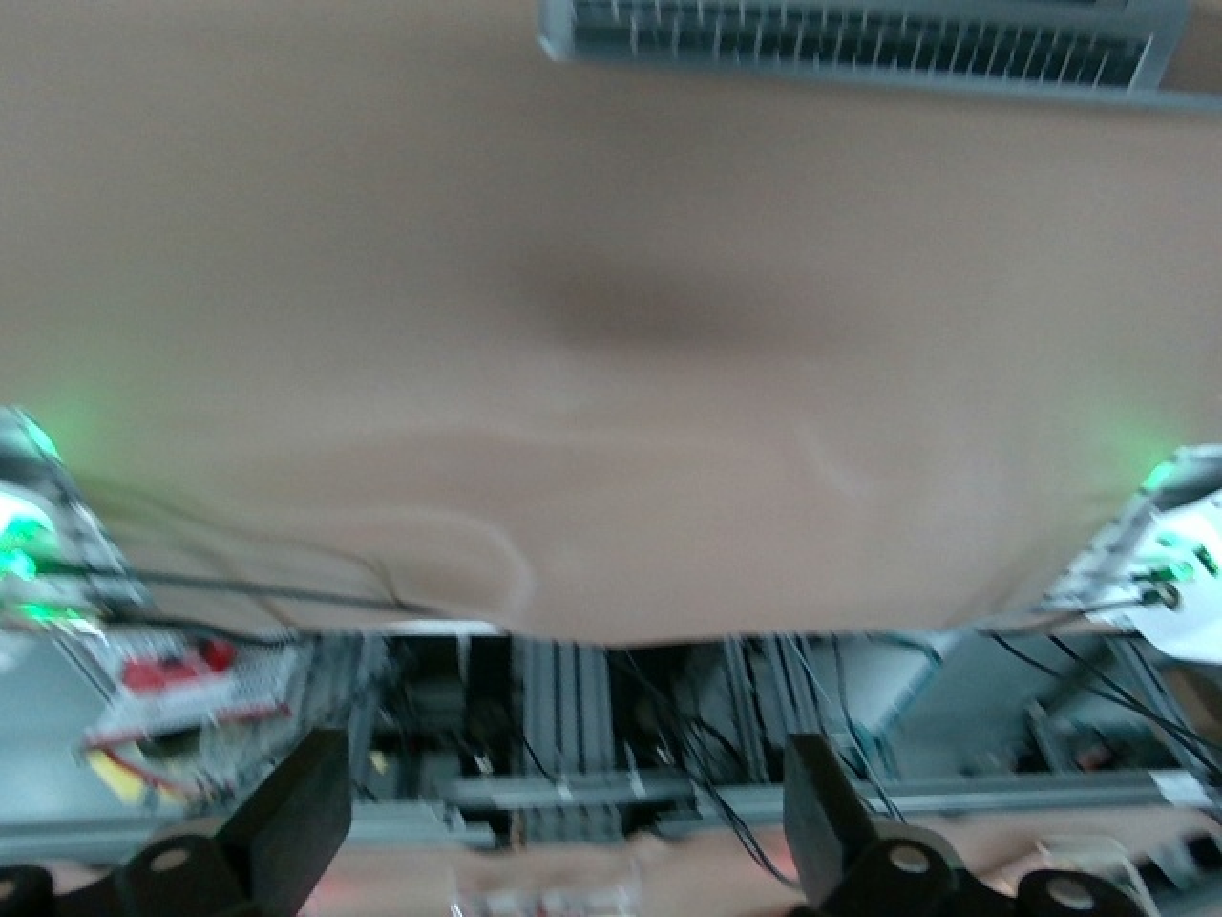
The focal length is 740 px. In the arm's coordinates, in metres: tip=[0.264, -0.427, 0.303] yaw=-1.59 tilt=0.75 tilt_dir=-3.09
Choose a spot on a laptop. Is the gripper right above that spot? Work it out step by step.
Laptop: pixel (860, 41)
Going straight down, the gripper lands at: (547, 136)
Offset right in the picture ≈ 0.147 m
Offset up in the picture ≈ 0.042 m
Picture right, in the arm's axes = (cos(yaw), sin(yaw)) = (cos(-1.59), sin(-1.59)) = (-0.019, -1.000)
Picture up, in the arm's axes = (-sin(yaw), cos(yaw)) = (1.000, -0.019)
Move = offset right × picture right + offset up × picture up = 0.147 × (-0.019, -1.000) + 0.042 × (1.000, -0.019) = (0.039, -0.148) m
Target = tip + move = (0.264, -0.427) + (0.039, -0.148) = (0.303, -0.575) m
Length of the move = √(0.039² + (-0.148)²) = 0.153 m
Lined up (within 0.02 m)? 0.153 ≥ 0.02, so no
